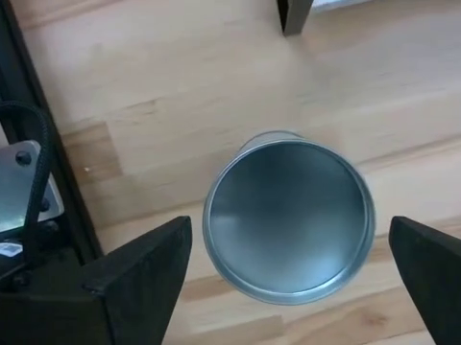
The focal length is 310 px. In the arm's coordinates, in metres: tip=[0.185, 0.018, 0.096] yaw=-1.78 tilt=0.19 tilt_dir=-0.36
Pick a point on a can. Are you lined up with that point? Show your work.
Can: at (288, 228)
Spot straight below the gripper: (288, 215)
Gap right in the picture ≈ 0.000 m
Gap up in the picture ≈ -0.006 m
Picture right, in the arm's axes = (cos(yaw), sin(yaw)) = (cos(-1.78), sin(-1.78)) = (-0.208, -0.978)
Picture up, in the arm's axes = (-sin(yaw), cos(yaw)) = (0.978, -0.208)
Move = gap right × picture right + gap up × picture up = 0.000 × (-0.208, -0.978) + (-0.006) × (0.978, -0.208) = (-0.006, 0.001) m
Target = tip + move = (0.185, 0.018) + (-0.006, 0.001) = (0.179, 0.019) m
Length of the move = √((-0.006)² + 0.001²) = 0.006 m
Lined up (within 0.02 m)? 0.006 < 0.02, so yes
